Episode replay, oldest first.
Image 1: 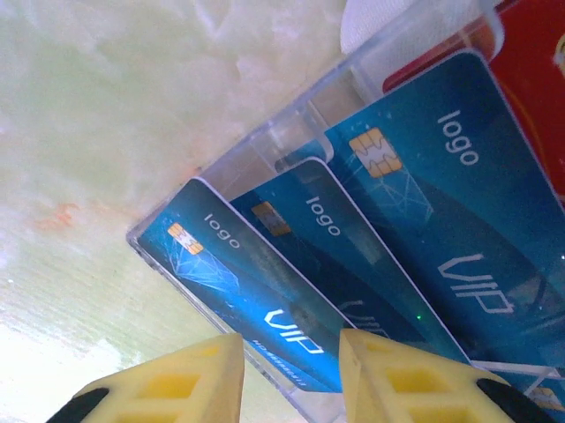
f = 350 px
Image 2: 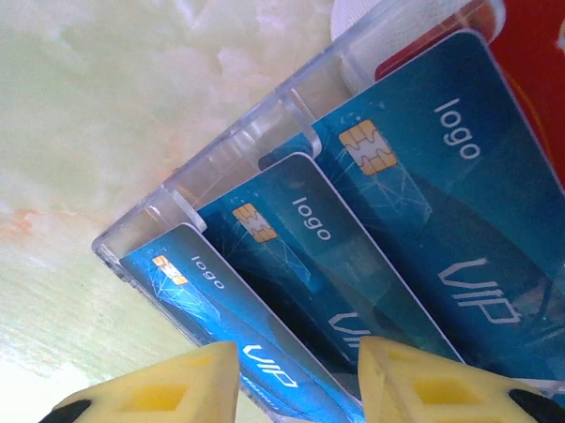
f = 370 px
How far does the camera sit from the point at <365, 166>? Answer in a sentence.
From the look of it, the point at <365, 166> is 7.7 cm from the camera.
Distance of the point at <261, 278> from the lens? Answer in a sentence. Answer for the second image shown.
The estimated depth of the point at <261, 278> from the camera is 10.4 cm.
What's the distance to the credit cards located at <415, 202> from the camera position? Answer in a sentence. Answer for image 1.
The distance between the lens and the credit cards located at <415, 202> is 8.0 cm.
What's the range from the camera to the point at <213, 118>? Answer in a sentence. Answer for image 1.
From where the picture was taken, the point at <213, 118> is about 13.4 cm away.
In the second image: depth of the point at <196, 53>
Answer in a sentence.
Relative to the camera, the point at <196, 53> sits at a depth of 13.0 cm.
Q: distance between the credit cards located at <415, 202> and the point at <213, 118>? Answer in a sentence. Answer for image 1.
Measured point to point, the credit cards located at <415, 202> and the point at <213, 118> are 8.7 cm apart.
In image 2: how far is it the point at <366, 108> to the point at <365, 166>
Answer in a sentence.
The straight-line distance between the point at <366, 108> and the point at <365, 166> is 1.3 cm.
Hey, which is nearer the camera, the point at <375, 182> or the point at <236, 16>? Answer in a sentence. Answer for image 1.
From the camera's viewpoint, the closer of the point at <375, 182> and the point at <236, 16> is the point at <375, 182>.
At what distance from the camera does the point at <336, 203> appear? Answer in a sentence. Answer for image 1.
The depth of the point at <336, 203> is 7.9 cm.
